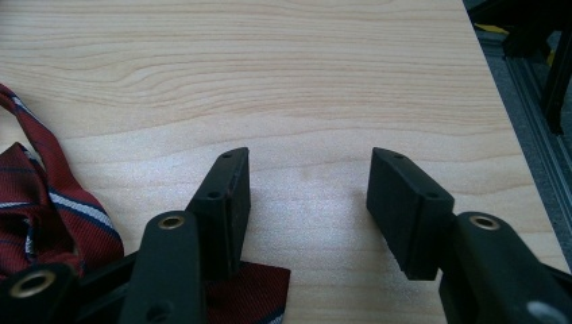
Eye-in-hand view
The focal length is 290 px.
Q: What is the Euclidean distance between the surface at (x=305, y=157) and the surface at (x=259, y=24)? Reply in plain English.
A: The Euclidean distance from the surface at (x=305, y=157) to the surface at (x=259, y=24) measures 8.8 centimetres.
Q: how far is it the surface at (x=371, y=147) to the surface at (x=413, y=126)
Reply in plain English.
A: The surface at (x=413, y=126) lies at a distance from the surface at (x=371, y=147) of about 2.4 centimetres.
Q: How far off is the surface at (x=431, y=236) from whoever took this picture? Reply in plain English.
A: The range from the camera to the surface at (x=431, y=236) is 6.9 centimetres.
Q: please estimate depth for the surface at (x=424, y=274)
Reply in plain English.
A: The distance between the camera and the surface at (x=424, y=274) comes out to 7.4 centimetres.
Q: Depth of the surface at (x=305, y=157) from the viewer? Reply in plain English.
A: From where the picture was taken, the surface at (x=305, y=157) is about 12.3 centimetres away.
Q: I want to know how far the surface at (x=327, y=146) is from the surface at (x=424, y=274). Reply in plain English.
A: The Euclidean distance from the surface at (x=327, y=146) to the surface at (x=424, y=274) measures 6.5 centimetres.
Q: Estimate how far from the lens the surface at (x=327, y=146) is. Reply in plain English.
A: From the lens, the surface at (x=327, y=146) is about 12.6 centimetres away.
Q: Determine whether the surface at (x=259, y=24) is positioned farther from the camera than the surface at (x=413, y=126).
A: yes
